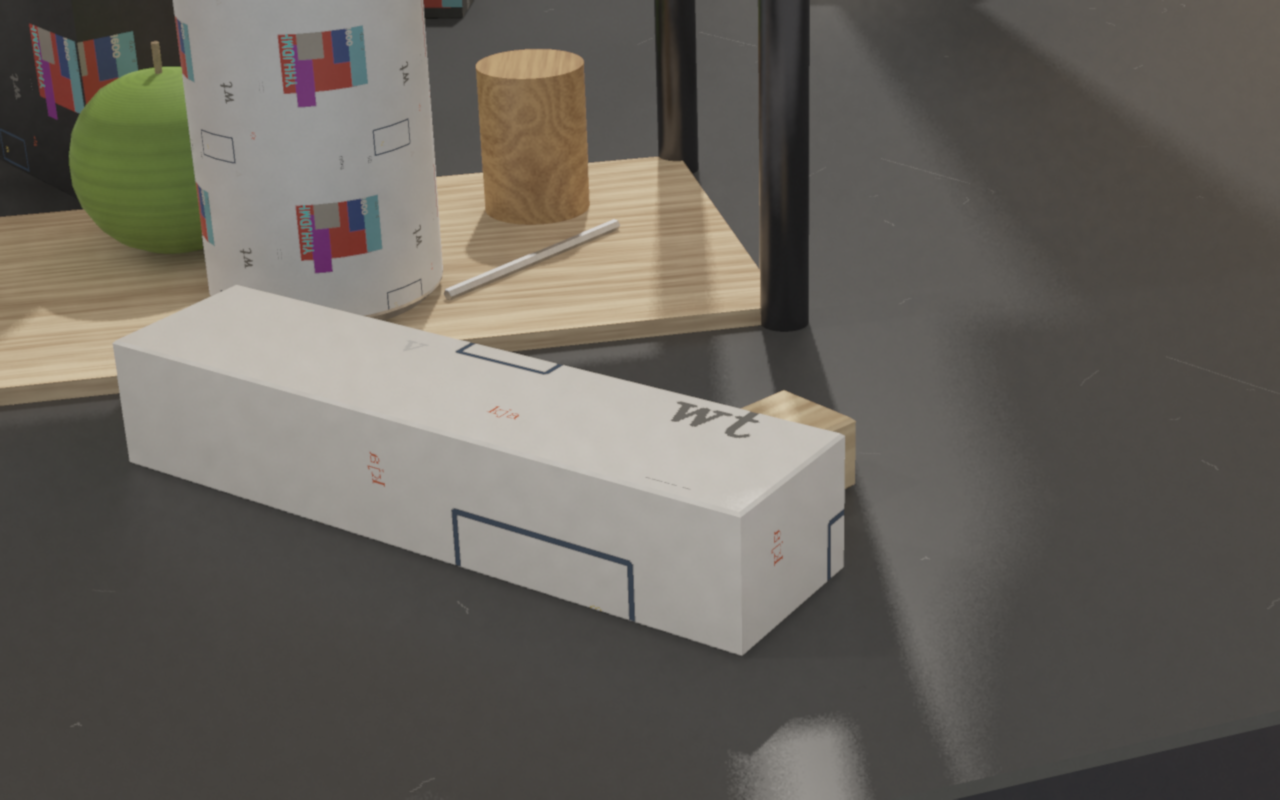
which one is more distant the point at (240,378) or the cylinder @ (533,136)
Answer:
the cylinder @ (533,136)
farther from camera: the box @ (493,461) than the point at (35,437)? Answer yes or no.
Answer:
no
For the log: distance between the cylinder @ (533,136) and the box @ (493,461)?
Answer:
about 24 centimeters
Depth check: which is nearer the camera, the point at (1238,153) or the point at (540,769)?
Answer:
the point at (540,769)
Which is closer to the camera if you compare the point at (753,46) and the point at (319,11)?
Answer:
the point at (319,11)
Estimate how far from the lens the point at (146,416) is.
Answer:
about 56 centimeters
